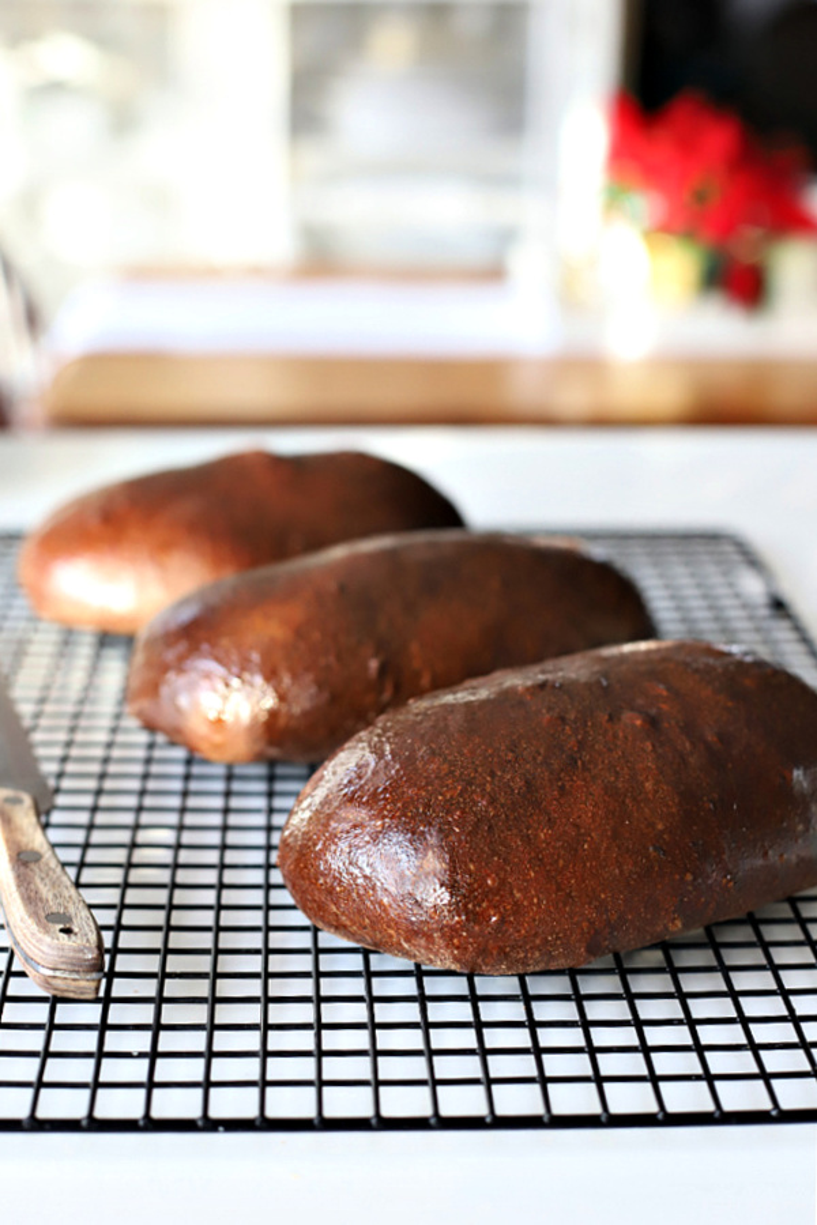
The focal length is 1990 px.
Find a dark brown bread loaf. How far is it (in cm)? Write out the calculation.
Position in the image: (365, 637)
Edge pixels: (128, 694), (627, 580)
Size in the image = sqrt((627 - 128)**2 + (694 - 580)**2) = 512 px
Actual size ~ 16.0 cm
Distance = focal length * actual size / size in the image = 1990 * 16.0 / 512 = 62.2 cm
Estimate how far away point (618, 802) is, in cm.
52.5
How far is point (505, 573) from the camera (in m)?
0.646
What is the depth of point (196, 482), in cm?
71.5
